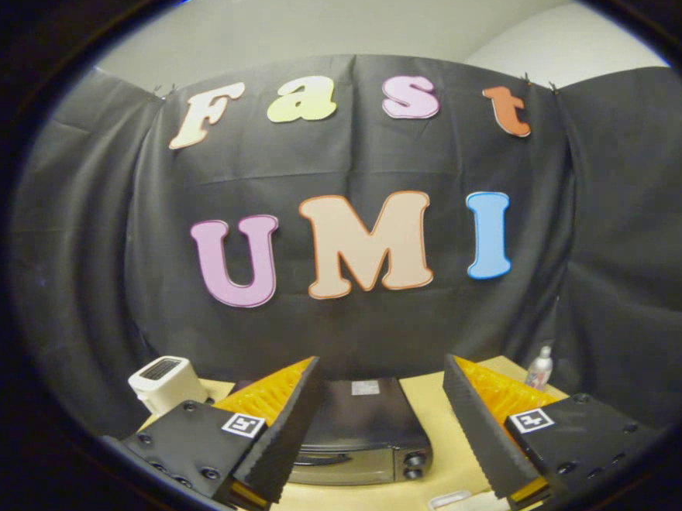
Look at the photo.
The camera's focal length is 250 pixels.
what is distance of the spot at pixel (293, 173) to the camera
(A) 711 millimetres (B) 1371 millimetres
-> A
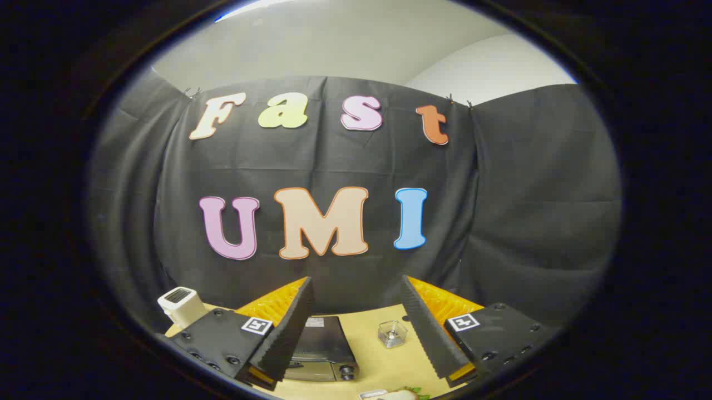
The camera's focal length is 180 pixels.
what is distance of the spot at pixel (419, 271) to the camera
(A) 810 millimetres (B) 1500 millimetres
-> A
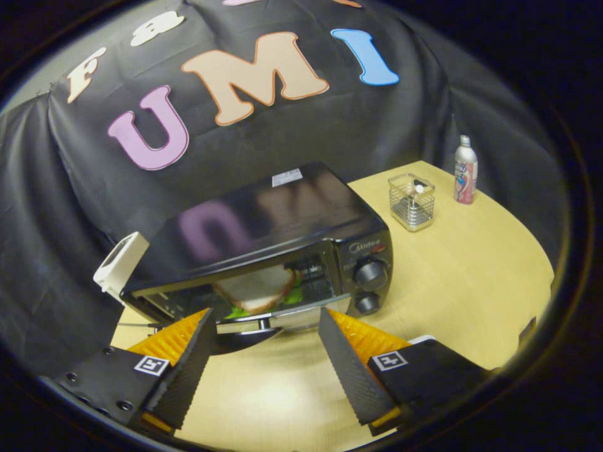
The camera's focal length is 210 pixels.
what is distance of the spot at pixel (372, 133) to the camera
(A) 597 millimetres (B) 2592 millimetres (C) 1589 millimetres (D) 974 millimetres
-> A
